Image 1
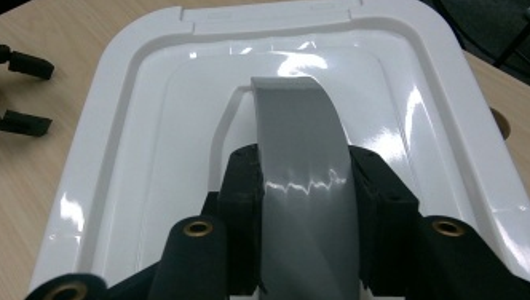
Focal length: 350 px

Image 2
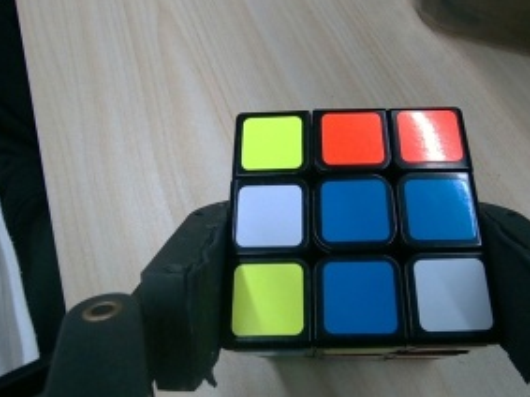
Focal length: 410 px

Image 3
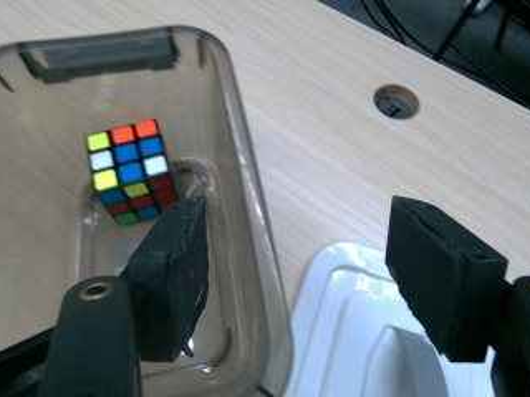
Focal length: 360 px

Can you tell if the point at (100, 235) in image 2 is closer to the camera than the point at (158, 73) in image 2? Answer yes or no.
Yes.
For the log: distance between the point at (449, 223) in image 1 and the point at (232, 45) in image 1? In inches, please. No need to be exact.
7 inches.
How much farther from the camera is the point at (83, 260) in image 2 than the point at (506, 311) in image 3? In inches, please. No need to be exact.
4 inches.
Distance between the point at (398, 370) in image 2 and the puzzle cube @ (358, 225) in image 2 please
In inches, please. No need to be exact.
3 inches.
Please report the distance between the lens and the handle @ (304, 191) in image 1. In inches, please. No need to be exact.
3 inches.
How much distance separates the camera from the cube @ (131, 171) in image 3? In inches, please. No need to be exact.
10 inches.
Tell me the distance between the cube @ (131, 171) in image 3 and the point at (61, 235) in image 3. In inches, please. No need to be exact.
4 inches.
